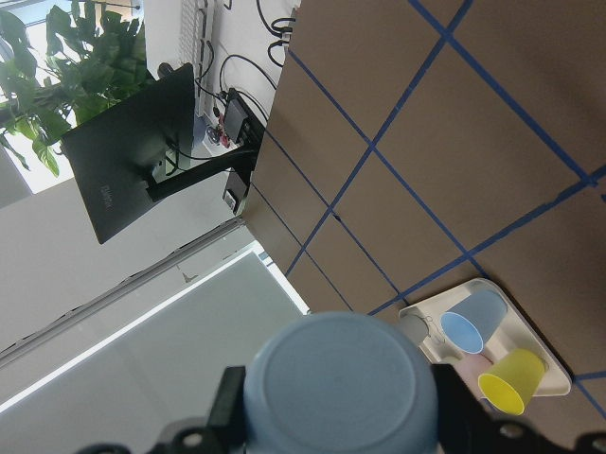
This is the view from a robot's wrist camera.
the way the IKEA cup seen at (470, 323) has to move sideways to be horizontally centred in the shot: left.
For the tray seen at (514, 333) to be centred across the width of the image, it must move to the left.
